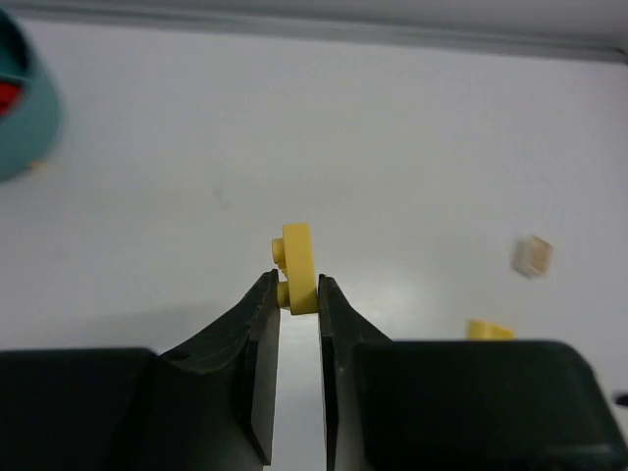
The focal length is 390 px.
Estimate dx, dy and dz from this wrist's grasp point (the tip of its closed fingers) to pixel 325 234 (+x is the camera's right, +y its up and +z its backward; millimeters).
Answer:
(16, 21, -304)

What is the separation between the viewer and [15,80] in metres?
0.318

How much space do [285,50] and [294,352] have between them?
0.381 meters

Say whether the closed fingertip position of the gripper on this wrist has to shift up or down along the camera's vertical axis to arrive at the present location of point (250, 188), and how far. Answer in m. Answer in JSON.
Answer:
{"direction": "up", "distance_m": 0.073}

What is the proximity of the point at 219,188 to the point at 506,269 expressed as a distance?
38.3 cm

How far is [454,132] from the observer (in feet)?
1.788

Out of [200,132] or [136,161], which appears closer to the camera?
[136,161]

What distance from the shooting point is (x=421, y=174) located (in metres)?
0.512

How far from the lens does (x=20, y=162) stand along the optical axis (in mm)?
360

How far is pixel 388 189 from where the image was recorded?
1.614 ft

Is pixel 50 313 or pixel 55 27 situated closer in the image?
pixel 50 313

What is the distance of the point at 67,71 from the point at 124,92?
6.2 centimetres

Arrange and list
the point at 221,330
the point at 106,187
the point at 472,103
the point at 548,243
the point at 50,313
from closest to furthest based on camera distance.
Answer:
the point at 221,330
the point at 50,313
the point at 106,187
the point at 548,243
the point at 472,103

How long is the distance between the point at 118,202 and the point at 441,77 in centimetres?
46.9

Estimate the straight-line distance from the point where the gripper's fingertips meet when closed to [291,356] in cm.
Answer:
28.2

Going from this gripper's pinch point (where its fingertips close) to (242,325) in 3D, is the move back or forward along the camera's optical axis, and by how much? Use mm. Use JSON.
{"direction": "back", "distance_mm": 56}

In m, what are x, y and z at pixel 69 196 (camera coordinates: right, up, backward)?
(-0.255, 0.040, -0.390)

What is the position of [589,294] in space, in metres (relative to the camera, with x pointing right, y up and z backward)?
(0.382, -0.083, -0.535)

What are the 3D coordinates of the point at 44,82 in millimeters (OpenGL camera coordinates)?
(-243, 136, -339)

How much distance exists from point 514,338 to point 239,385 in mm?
506

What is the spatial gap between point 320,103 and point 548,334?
1.391ft

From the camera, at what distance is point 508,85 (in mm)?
598

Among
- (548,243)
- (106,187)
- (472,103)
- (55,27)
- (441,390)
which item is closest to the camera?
(441,390)

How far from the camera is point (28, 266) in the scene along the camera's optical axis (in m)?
0.365

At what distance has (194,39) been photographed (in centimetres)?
47.2

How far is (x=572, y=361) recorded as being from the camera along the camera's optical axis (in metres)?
0.034
